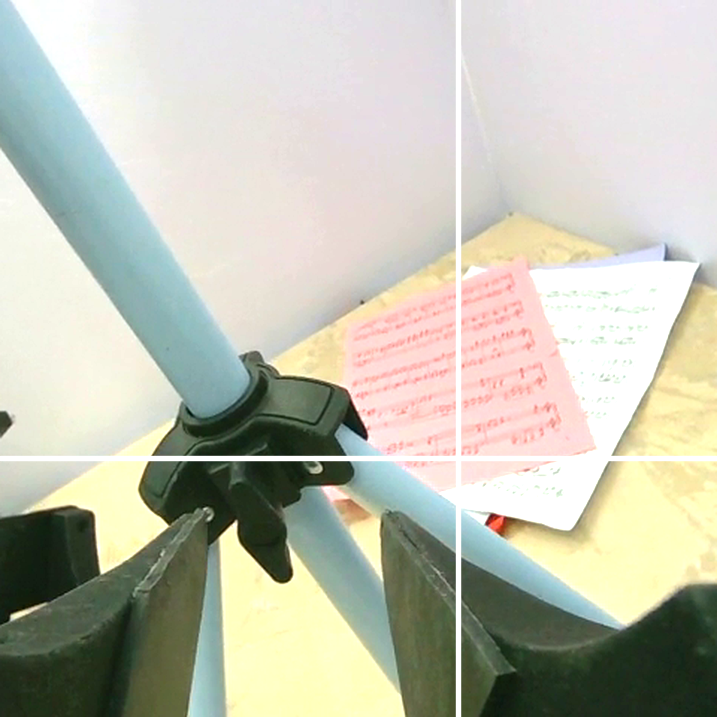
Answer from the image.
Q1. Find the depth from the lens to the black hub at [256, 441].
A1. Around 6.5 inches

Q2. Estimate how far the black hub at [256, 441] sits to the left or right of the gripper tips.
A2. 0.4 inches to the left

